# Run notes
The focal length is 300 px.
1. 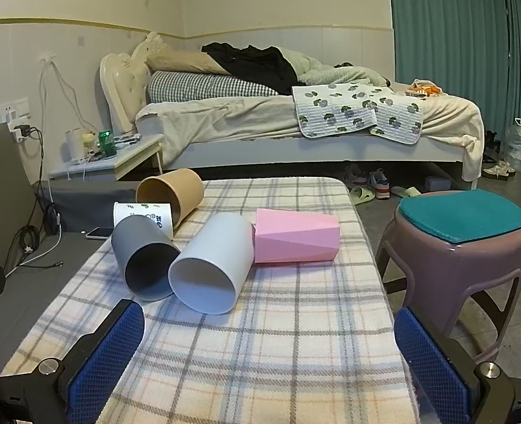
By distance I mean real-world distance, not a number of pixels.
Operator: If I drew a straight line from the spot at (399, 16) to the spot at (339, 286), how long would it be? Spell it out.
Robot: three hundred nineteen centimetres
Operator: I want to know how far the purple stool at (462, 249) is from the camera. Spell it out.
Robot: forty-two centimetres
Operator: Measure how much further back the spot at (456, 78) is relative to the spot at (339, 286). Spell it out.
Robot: two hundred twenty-two centimetres
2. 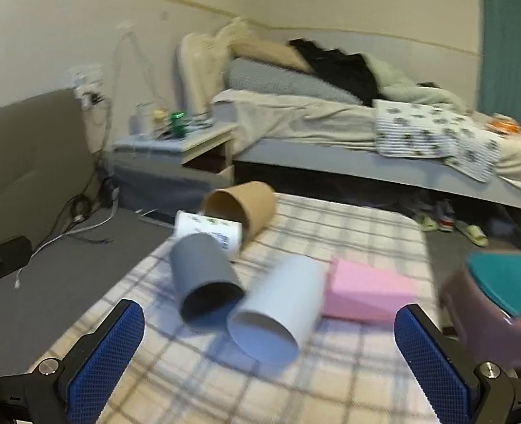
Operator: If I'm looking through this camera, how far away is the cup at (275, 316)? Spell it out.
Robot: twenty-three centimetres
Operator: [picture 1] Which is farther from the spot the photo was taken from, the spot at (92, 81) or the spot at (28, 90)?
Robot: the spot at (92, 81)
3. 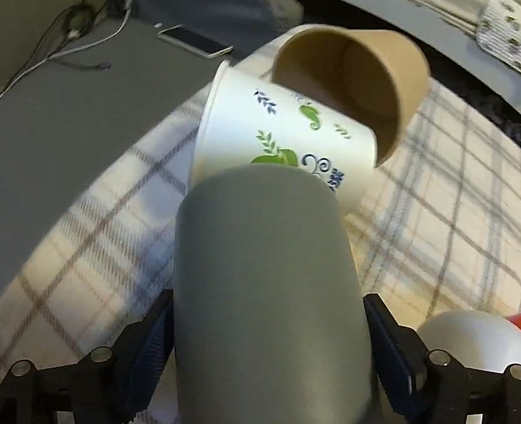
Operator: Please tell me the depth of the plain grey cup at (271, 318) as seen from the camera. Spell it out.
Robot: eight centimetres
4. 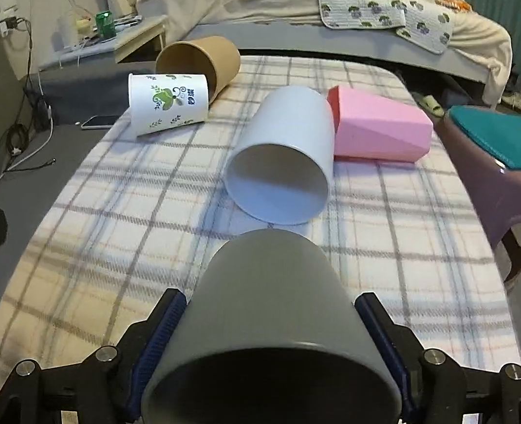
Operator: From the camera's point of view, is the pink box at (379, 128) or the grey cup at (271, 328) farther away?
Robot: the pink box
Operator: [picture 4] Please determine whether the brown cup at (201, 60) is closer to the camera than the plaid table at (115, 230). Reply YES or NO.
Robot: NO
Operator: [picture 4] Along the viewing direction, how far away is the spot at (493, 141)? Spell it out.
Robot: thirty-eight centimetres
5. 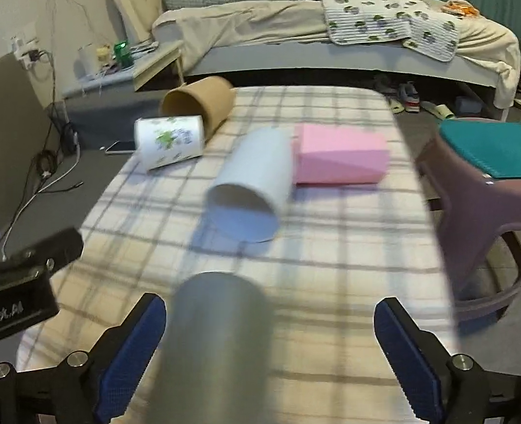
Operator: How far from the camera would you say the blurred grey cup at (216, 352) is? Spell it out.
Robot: fourteen centimetres
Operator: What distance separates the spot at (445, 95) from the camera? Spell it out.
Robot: one hundred fifty-two centimetres
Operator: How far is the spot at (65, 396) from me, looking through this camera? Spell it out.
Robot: five centimetres
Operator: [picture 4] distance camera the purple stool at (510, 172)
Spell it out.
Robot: thirty-five centimetres
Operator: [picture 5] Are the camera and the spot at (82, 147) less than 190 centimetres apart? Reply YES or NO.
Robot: YES
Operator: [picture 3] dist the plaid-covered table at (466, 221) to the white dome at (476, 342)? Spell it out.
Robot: fourteen centimetres
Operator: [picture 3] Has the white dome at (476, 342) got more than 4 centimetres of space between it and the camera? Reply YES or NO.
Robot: YES
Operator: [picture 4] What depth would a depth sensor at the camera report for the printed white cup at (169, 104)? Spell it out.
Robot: twenty-eight centimetres
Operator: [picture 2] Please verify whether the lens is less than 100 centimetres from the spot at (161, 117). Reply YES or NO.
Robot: NO
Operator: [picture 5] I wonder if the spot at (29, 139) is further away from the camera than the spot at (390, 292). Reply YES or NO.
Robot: YES
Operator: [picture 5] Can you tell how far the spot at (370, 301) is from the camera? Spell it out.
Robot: twenty-two centimetres
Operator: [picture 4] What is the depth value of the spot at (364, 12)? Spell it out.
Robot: one hundred nine centimetres
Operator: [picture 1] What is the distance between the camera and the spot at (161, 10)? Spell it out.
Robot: two hundred six centimetres
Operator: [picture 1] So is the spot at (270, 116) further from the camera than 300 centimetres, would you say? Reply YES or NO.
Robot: NO
